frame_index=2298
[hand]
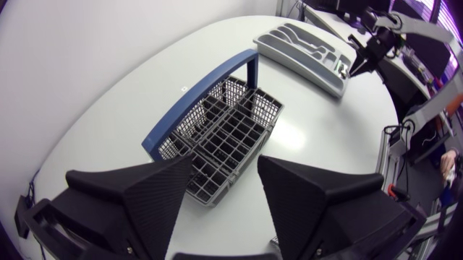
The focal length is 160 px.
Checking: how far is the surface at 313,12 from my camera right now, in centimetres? around 93.2 centimeters
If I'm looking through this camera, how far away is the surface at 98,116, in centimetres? around 43.8 centimeters
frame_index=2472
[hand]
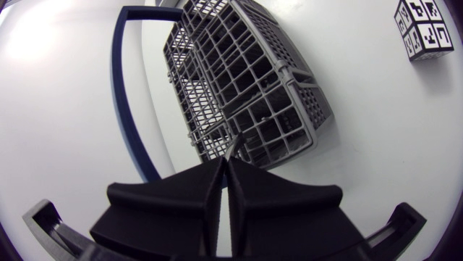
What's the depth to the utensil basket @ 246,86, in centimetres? around 14.5 centimeters
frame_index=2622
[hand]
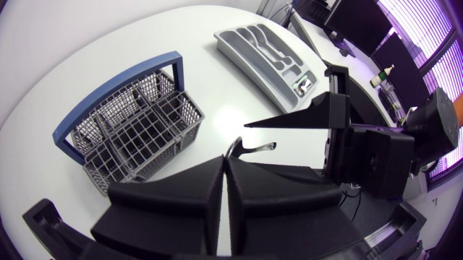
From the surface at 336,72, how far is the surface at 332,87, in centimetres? around 1.6 centimeters
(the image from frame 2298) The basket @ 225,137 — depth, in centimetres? around 26.3 centimeters
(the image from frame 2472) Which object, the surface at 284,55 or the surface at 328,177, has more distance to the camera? the surface at 328,177
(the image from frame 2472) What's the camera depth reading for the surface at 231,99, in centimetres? around 15.3 centimeters
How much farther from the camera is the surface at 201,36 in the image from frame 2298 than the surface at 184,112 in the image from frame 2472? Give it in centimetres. 45.1 centimeters
